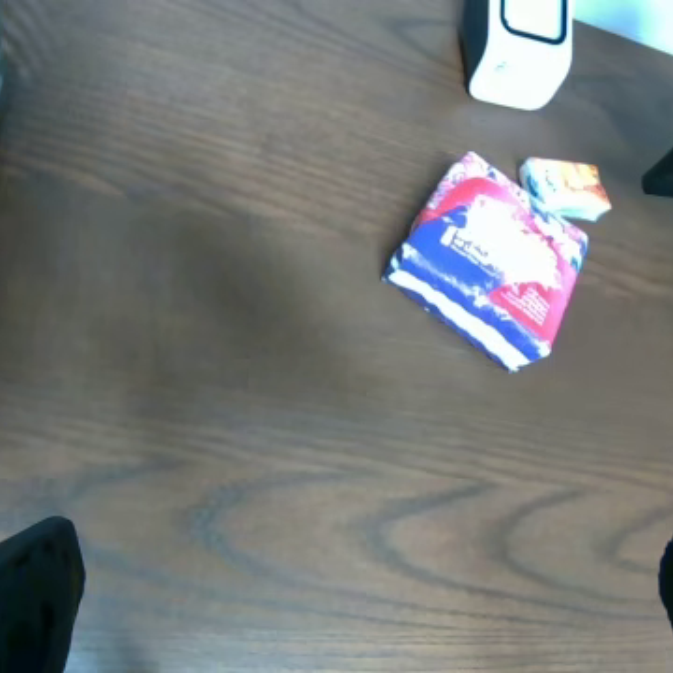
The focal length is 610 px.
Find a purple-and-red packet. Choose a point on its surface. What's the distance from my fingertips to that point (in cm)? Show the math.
Where the fingertips would meet: pixel (363, 552), depth ≈ 9.5 cm
Purple-and-red packet: pixel (488, 258), depth ≈ 44.8 cm
Ahead = object depth - fingertip depth = 44.8 - 9.5 = 35.3 cm
Right of the fingertips ≈ 8.8 cm
Down from the fingertips ≈ -9.1 cm
Total distance = sqrt(ahead^2 + right^2 + down^2) = sqrt(35.3^2 + 8.8^2 + (-9.1)^2) = 37.5 cm
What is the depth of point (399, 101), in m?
0.54
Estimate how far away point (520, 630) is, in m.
0.42
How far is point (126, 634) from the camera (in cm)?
33.5
